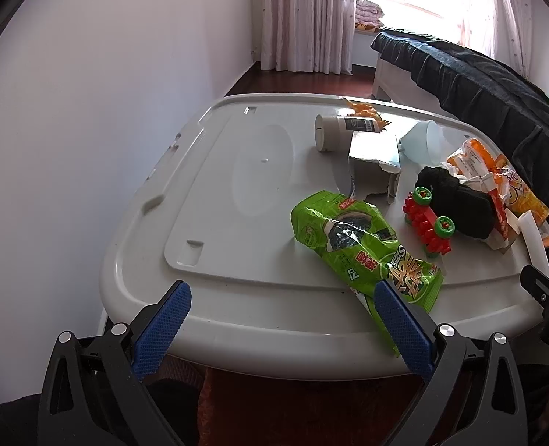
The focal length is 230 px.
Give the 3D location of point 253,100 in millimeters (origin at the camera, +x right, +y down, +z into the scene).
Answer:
(-43, -241, 397)

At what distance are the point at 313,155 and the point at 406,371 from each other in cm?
25.9

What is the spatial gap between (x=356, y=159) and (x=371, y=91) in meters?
1.650

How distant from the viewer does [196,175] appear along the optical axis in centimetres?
26.3

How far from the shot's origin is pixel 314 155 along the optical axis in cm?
27.9

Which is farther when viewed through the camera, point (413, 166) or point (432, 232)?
point (413, 166)

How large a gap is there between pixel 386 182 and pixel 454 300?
0.137 metres

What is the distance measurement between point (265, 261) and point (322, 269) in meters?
0.047

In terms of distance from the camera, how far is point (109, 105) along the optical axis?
14.92 inches

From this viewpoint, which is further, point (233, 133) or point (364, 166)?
point (233, 133)

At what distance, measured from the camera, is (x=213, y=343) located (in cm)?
13.9

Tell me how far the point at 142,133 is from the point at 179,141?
13.70 inches

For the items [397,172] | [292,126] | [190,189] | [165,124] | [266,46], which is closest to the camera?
[397,172]

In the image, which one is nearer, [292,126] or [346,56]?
[292,126]

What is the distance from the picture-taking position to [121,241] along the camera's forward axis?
19.8 centimetres

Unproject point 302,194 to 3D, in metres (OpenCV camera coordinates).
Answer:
(0.030, -0.030, 0.235)

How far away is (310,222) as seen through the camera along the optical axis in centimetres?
17.3

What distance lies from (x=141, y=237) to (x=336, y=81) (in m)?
1.879

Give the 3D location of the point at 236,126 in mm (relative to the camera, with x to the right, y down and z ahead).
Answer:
(-63, -155, 336)

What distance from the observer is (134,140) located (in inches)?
19.91

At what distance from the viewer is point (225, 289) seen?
0.568ft

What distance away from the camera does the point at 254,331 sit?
0.145 meters

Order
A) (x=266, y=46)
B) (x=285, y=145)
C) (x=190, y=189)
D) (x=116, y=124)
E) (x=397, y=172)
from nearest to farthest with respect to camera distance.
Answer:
(x=397, y=172)
(x=190, y=189)
(x=285, y=145)
(x=116, y=124)
(x=266, y=46)
